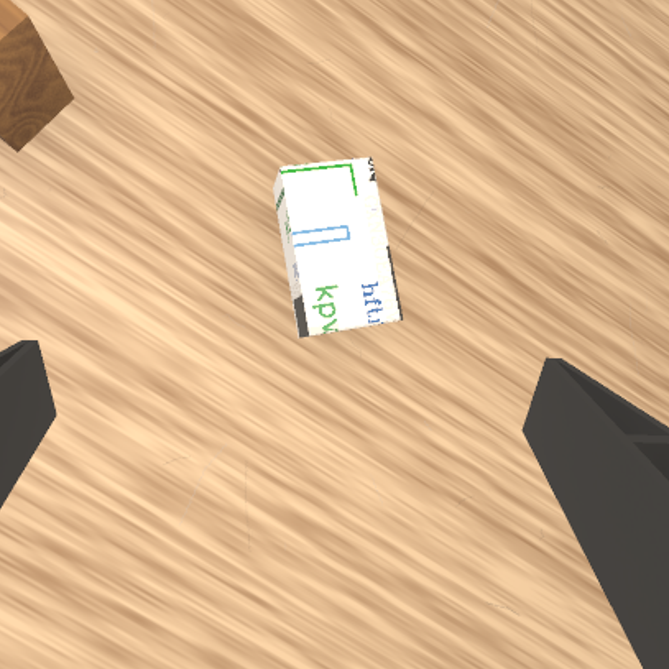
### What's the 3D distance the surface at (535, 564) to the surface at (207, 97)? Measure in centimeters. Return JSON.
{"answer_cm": 23.0}

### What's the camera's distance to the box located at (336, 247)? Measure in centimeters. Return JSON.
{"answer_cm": 16.8}

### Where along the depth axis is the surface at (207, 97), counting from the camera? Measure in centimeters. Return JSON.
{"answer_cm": 18.4}

